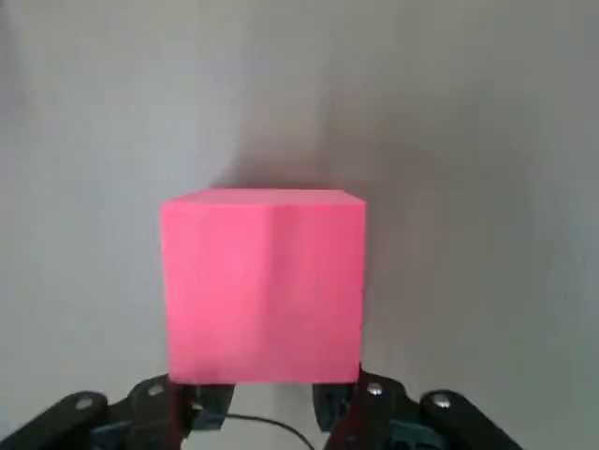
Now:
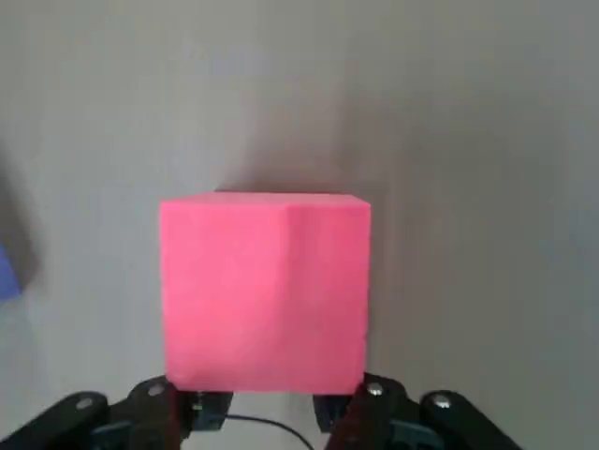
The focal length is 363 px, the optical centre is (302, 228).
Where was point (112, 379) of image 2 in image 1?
[110, 112]
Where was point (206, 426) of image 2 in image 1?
on the gripper
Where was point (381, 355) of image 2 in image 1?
[405, 86]
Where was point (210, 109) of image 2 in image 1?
out of view
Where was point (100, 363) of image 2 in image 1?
[96, 92]
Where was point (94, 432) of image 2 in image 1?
on the gripper
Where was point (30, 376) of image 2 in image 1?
[16, 108]
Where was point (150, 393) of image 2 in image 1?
on the gripper
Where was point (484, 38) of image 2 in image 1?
out of view
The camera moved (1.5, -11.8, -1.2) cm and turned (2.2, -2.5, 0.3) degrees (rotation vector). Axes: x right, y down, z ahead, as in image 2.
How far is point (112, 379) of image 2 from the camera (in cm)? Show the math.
Same point in image 1: (110, 112)
Lens distortion: small
Without the rotation = (110, 112) rotated by (-2.2, 2.5, -0.3) degrees = (131, 130)
Parallax in y = 130 - 379 = -249 px
Pixels from centre = 130 - 228 = -98 px
Depth = (focal length * move down - pixels from centre * move ahead) / parallax = (363 * (-11.8) - (-98) * (-1.2)) / (-249) = (-4283.4 - 117.6) / (-249) = -4401 / (-249) = 17.7 cm
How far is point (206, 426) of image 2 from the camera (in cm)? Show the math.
Same point in image 1: it moves with the camera, so can't triangulate
Depth by eye ≈ 11.0 cm
